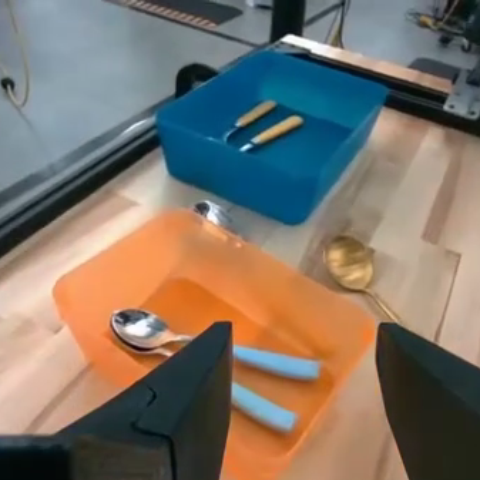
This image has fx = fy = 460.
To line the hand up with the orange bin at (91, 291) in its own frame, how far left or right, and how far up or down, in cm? left 13.5 centimeters, down 7.8 centimeters
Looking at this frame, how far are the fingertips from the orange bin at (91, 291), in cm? 25.8 centimeters
